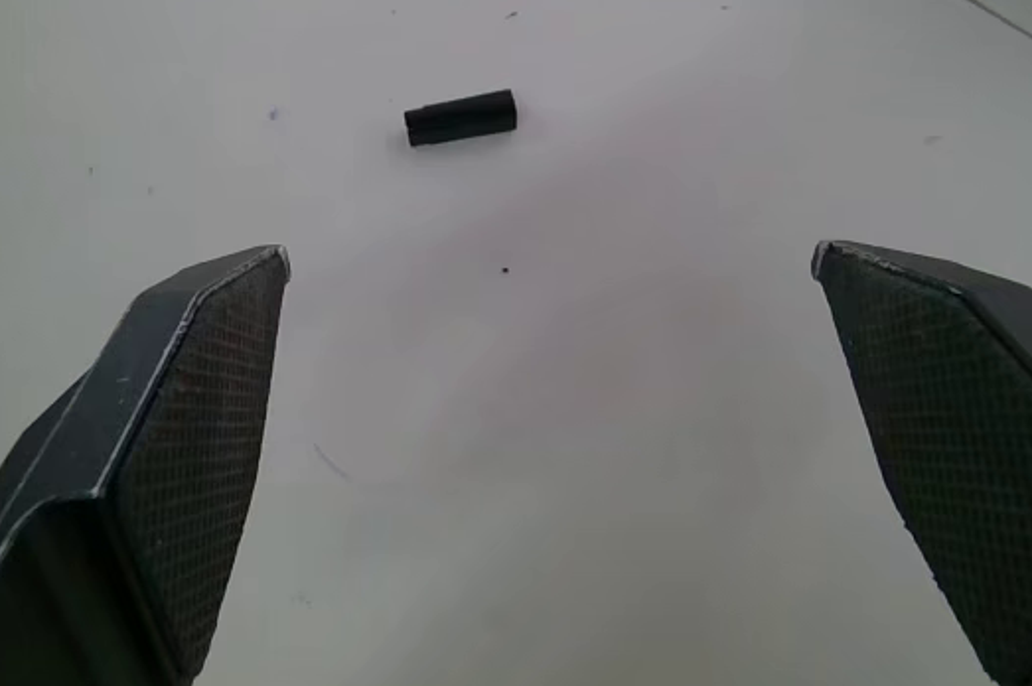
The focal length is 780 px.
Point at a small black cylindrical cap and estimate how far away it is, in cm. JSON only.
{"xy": [490, 113], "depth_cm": 22.7}
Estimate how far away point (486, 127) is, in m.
0.228
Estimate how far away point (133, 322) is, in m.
0.071
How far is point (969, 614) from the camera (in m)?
0.071
